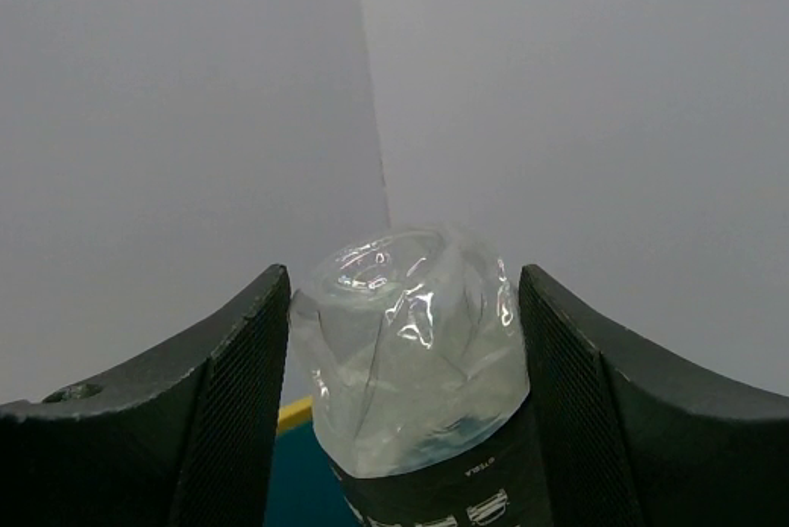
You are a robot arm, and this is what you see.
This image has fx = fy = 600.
How distant is the single bin at pixel (295, 491) from the gripper fingertips (centimeters)? Digits only. 29.4
